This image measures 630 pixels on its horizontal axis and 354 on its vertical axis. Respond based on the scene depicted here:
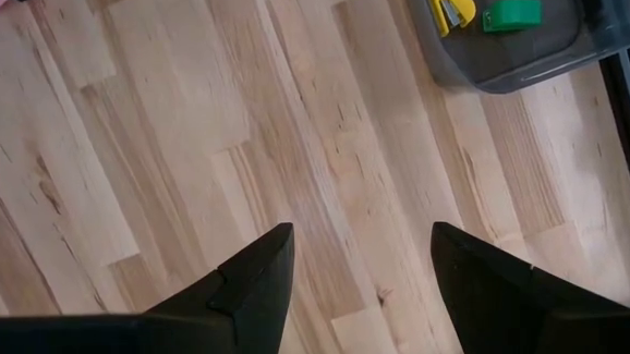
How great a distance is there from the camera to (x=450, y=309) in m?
0.091

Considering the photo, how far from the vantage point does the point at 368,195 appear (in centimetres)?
28.9

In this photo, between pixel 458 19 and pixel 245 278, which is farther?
pixel 458 19

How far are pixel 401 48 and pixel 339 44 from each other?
0.049 metres

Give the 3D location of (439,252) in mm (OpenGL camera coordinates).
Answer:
(35, -21, -96)

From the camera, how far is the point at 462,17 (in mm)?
247

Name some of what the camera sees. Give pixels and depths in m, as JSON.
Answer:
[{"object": "grey tray", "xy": [503, 66], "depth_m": 0.266}]

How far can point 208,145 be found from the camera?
0.293m

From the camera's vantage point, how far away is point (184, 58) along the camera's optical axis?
28.5cm

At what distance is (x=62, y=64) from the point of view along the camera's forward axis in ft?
0.960

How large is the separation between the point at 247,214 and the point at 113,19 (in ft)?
0.616

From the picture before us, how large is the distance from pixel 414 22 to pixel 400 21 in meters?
0.011

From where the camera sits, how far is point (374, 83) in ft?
0.910

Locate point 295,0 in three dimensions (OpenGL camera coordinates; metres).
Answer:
(-0.014, 0.137, -0.274)

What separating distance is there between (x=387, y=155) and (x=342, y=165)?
3.7 cm

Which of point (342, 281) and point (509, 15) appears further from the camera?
point (342, 281)

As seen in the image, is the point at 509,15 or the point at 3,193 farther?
the point at 3,193

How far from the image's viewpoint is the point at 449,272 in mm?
90
